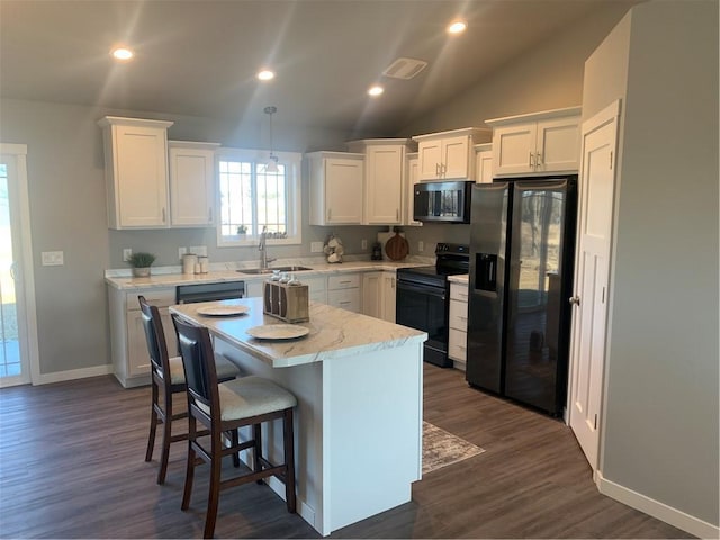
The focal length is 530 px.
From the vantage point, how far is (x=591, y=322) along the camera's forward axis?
10.6 ft

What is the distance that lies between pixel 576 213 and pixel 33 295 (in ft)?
14.6

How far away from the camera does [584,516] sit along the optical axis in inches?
105

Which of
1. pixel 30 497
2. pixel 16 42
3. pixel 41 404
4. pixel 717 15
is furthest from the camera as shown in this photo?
pixel 41 404

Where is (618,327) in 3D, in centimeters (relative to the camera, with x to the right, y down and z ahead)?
(135, 30, 277)

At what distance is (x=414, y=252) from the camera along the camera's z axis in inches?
249

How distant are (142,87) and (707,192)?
4100 millimetres

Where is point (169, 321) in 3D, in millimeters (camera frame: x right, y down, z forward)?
(-1636, 439, 4531)

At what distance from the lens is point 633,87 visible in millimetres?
2623

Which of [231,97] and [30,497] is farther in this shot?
[231,97]

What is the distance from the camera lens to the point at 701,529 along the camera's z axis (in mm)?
2506

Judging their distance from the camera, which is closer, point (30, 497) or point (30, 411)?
point (30, 497)

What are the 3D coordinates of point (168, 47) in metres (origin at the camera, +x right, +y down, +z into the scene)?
(-1.38, -1.60, 3.81)

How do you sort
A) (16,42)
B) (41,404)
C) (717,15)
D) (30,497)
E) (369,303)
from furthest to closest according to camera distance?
1. (369,303)
2. (41,404)
3. (16,42)
4. (30,497)
5. (717,15)

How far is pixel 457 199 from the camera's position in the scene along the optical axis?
508 centimetres

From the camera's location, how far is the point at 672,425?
2.58 m

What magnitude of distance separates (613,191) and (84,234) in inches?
168

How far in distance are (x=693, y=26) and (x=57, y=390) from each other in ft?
16.6

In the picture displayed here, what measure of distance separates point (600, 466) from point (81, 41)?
4.21 meters

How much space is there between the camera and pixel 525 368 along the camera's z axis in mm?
4062

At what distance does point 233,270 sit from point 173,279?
0.86m

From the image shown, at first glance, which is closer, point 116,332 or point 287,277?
point 287,277

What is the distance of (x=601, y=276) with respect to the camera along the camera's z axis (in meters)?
2.99
